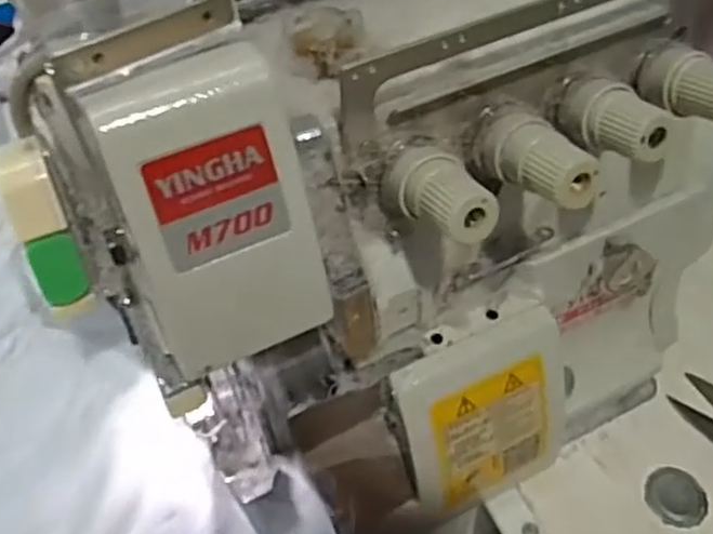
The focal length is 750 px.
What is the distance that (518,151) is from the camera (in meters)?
0.222

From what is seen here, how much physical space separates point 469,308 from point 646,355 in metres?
0.134

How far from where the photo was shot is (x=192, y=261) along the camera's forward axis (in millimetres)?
196

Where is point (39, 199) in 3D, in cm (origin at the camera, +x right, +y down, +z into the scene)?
(-8.9, -2.0, 20.9)

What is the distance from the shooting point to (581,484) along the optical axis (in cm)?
37.2

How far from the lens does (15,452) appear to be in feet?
0.902

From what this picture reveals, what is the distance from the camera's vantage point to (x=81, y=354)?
11.41 inches

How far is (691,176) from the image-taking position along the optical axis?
31.1 centimetres

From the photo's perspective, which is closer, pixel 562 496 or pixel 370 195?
pixel 370 195

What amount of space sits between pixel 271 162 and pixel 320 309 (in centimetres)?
5.4

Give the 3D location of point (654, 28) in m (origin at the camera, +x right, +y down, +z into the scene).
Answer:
(0.104, -0.083, 0.252)

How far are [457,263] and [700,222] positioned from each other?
13.7 centimetres

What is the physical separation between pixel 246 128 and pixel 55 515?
0.499 feet

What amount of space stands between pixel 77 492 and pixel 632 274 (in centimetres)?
23.0

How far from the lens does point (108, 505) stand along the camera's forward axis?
0.835 feet

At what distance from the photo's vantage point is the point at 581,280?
31.7 centimetres

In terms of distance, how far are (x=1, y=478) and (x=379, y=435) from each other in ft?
0.444

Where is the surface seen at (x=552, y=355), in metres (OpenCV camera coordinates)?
(0.078, 0.033, 0.308)

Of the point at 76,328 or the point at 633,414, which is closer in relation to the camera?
the point at 76,328

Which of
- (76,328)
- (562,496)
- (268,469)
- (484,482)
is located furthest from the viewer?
(562,496)

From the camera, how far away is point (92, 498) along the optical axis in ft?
0.841

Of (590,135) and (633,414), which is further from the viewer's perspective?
(633,414)

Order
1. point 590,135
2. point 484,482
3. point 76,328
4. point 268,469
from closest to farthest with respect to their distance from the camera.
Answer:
point 590,135, point 268,469, point 76,328, point 484,482
